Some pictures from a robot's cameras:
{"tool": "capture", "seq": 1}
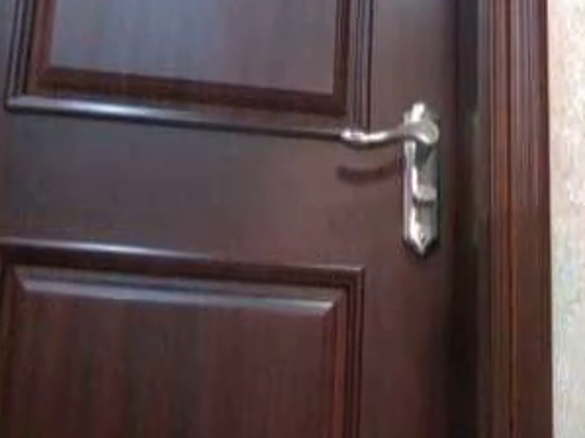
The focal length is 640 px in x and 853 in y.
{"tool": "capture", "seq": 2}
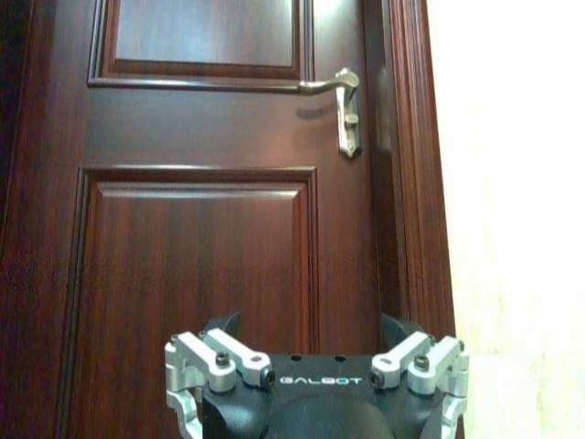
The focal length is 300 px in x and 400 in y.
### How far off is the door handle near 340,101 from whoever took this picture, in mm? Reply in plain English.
Measured from the camera, the door handle near 340,101 is 620 millimetres away.

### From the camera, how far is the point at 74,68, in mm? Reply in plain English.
Seen from the camera, the point at 74,68 lies at a depth of 583 millimetres.

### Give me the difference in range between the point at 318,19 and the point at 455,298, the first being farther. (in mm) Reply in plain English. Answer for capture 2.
The front-to-back separation from the point at 455,298 back to the point at 318,19 is 164 millimetres.

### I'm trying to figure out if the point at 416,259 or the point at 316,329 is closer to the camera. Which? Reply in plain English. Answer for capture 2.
Of the point at 416,259 and the point at 316,329, the one in front from the camera's view is the point at 416,259.

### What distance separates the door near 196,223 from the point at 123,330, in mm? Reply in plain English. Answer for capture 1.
Going straight from the door near 196,223 to the point at 123,330 covers 129 millimetres.

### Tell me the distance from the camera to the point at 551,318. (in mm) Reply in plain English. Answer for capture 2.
In camera coordinates, the point at 551,318 has a depth of 497 millimetres.

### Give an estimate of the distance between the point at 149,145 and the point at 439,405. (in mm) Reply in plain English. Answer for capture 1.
From the point at 149,145 to the point at 439,405 it is 428 millimetres.

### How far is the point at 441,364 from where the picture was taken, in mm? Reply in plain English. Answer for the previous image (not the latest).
Relative to the camera, the point at 441,364 sits at a depth of 764 millimetres.

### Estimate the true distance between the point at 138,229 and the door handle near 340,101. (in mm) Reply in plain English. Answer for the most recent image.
The distance of the point at 138,229 from the door handle near 340,101 is about 437 millimetres.

